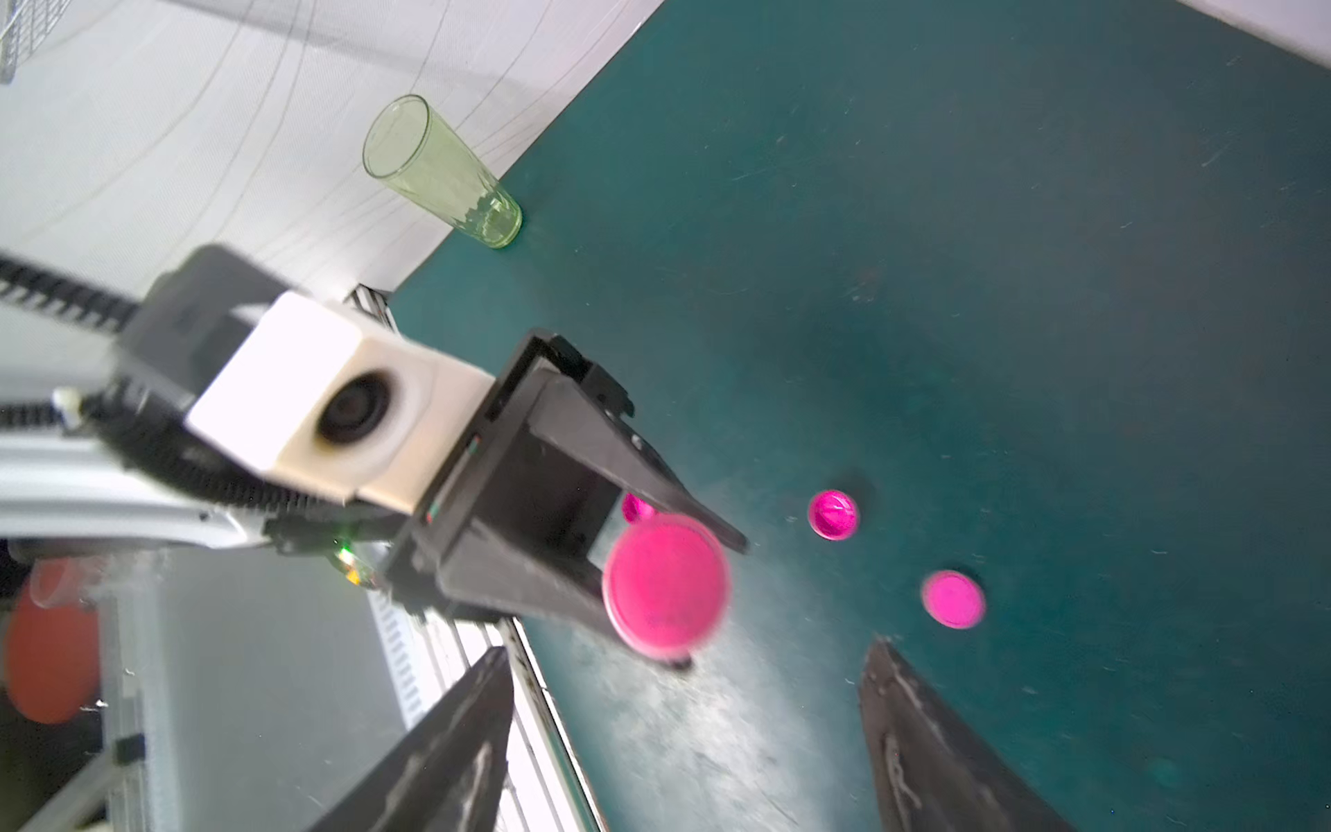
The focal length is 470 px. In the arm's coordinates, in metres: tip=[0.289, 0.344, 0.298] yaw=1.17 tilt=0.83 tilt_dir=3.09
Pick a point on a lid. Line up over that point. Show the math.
Lid: at (666, 584)
Where the gripper would land: (811, 594)
Error right in the image ≈ -0.009 m
Error up in the image ≈ 0.014 m
Image right, in the arm's axes = (cos(yaw), sin(yaw)) = (cos(1.17), sin(1.17)) = (0.390, 0.921)
Image up, in the arm's axes = (-sin(yaw), cos(yaw)) = (-0.921, 0.390)
Move = error right · image right + error up · image up = -0.009 · (0.390, 0.921) + 0.014 · (-0.921, 0.390) = (-0.016, -0.003) m
Target = tip + move = (0.289, 0.344) + (-0.016, -0.003) = (0.273, 0.341) m
Distance to move = √((-0.016)² + (-0.003)²) = 0.016 m
Lined up before the move (within 0.02 m)? 0.016 < 0.02, so yes
